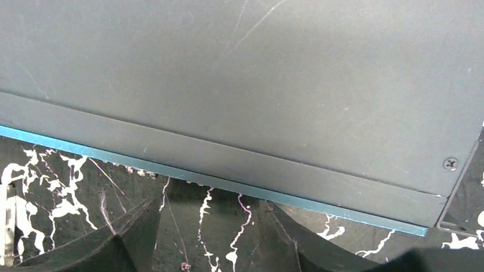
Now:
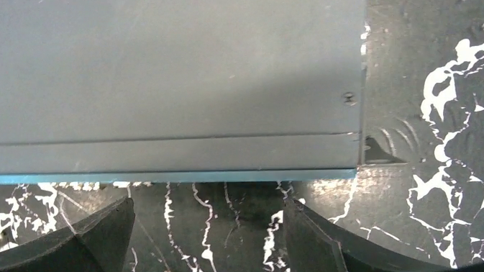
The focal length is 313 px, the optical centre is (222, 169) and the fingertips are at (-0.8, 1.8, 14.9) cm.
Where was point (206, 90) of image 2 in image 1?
[312, 114]
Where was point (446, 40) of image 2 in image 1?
out of view
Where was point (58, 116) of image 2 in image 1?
[139, 93]
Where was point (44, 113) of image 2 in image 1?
[123, 85]
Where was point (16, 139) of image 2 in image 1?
[80, 104]
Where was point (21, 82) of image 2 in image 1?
[107, 44]
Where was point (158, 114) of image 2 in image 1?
[252, 124]
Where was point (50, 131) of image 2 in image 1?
[126, 107]
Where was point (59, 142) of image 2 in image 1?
[133, 121]
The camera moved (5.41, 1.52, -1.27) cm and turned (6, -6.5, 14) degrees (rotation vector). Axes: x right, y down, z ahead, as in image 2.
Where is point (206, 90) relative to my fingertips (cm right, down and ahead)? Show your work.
In image 1: (312, 114)
Lens distortion: small
Without the rotation = (312, 114) rotated by (-6, 6.5, -14) degrees = (337, 121)
Disparity in x = 337 − 206 = 131 px
Pixels from centre = 337 − 222 = 115 px
Depth = (focal length × move right − pixels from centre × move ahead) / disparity = (313 × 5.41 − 115 × (-1.27)) / 131 = (1693.33 − (-146.05)) / 131 = 1839.38 / 131 = 14.0 cm
Right of the camera = (x − centre x) × depth / focal length = (206 − 222) × 14.0 / 313 = -0.7 cm
Down from the camera = (y − centre y) × depth / focal length = (90 − 169) × 14.0 / 313 = -3.5 cm
From the fingertips = (right, down, depth) − fingertips = (-0.7, -3.5, 14.0) − (-0.8, 1.8, 14.9) = (0.1, -5.3, -0.9) cm
Between the fingers? no
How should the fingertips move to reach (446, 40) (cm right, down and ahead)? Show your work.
In image 1: out of view, so can't triangulate
Depth ≈ 15.8 cm
Right of the camera ≈ 11.5 cm
Down from the camera ≈ -6.6 cm
From the fingertips = (right, down, depth) − fingertips = (11.5, -6.6, 15.8) − (-0.8, 1.8, 14.9) = (12.3, -8.4, 0.9) cm
Between the fingers? no
